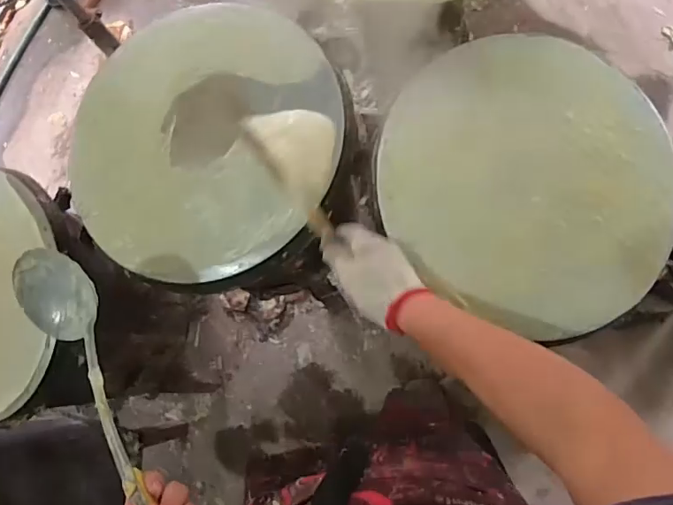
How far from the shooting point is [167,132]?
26.74 inches

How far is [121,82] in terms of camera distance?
68.8 cm

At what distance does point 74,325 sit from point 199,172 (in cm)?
26.6

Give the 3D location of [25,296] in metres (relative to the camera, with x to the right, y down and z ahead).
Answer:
(-0.309, 0.053, 0.477)

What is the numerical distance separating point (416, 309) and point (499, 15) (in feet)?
4.690

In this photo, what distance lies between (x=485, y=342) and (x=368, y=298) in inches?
5.23

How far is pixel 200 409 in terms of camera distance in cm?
142.8

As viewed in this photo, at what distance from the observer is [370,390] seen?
54.00 inches

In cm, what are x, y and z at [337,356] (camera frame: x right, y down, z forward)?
(0.2, 27.5, 142.2)

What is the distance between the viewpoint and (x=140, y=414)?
4.708ft

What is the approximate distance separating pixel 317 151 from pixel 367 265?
0.171 metres

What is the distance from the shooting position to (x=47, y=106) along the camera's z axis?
1652 mm

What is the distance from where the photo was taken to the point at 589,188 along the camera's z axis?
0.601 metres

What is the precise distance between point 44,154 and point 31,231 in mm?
1109

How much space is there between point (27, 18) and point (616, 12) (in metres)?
2.257

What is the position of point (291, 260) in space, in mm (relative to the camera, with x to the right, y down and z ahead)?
(-55, 10, 674)

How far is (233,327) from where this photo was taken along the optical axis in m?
1.448

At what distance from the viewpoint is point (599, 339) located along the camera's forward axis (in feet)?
4.403
